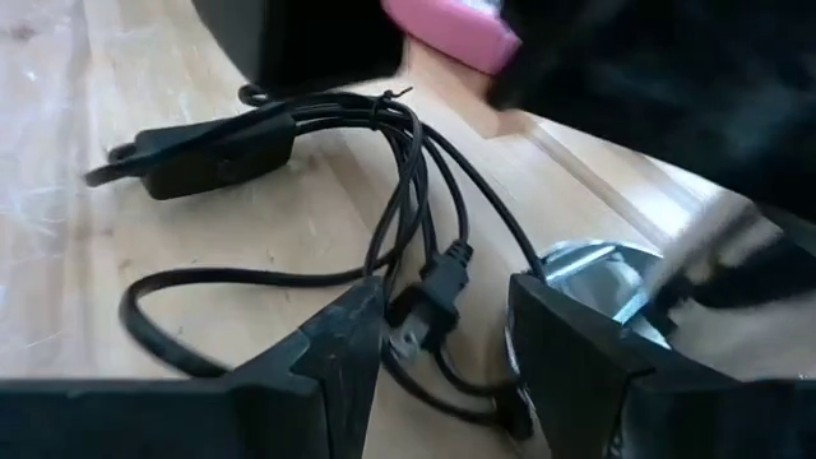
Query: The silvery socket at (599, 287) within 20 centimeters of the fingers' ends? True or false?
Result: true
